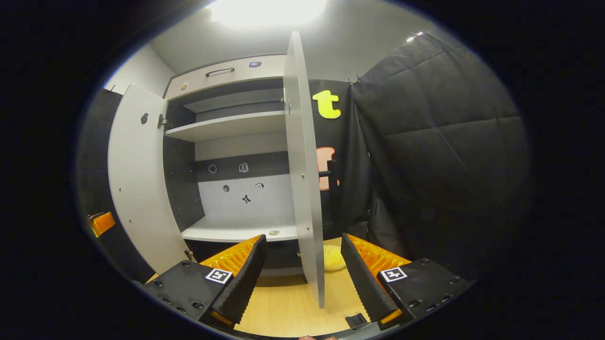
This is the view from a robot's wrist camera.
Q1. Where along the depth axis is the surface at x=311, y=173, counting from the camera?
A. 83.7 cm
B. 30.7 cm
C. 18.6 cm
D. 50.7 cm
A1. C. 18.6 cm

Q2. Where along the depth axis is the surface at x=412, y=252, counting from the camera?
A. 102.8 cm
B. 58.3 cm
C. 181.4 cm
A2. B. 58.3 cm

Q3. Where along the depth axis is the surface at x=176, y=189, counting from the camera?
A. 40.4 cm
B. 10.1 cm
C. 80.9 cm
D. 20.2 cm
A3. A. 40.4 cm

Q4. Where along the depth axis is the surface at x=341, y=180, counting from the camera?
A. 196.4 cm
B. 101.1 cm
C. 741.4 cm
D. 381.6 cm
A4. B. 101.1 cm

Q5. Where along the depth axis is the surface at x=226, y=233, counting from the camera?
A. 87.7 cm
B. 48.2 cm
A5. B. 48.2 cm

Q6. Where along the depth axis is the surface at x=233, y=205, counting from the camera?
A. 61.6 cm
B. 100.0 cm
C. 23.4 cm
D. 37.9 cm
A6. A. 61.6 cm

